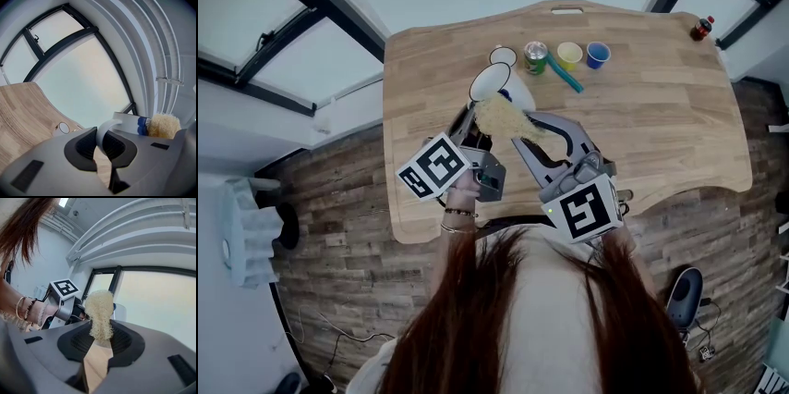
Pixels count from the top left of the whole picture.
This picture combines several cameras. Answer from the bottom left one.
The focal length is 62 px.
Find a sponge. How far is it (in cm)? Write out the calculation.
Location: (98, 312)
Endpoints: (88, 315), (111, 315)
Size in pixels = 111 − 88 = 23 px
True size ≈ 4.0 cm
Distance from the camera = focal length × true size ÷ size in pixels = 62 × 4.0 ÷ 23 = 10.8 cm
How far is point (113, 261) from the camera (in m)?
1.096
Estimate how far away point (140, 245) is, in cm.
67.5
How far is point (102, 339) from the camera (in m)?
0.089
